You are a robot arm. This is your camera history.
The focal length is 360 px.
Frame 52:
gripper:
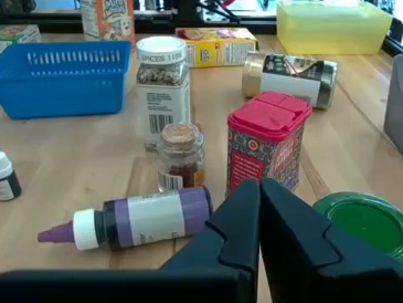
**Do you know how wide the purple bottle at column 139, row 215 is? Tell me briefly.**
Probably around 0.032 metres.

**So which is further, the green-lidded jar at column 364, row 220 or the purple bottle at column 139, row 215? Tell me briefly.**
The farther one is the purple bottle.

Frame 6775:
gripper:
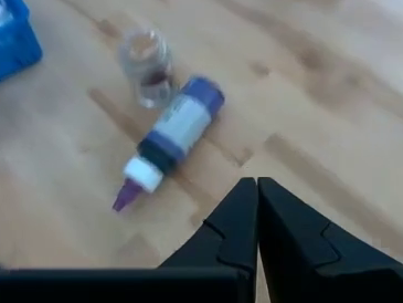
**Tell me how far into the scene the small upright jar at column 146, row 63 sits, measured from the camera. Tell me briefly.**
0.272 metres from the camera.

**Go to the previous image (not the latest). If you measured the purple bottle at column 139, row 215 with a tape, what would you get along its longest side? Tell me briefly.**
About 0.120 metres.

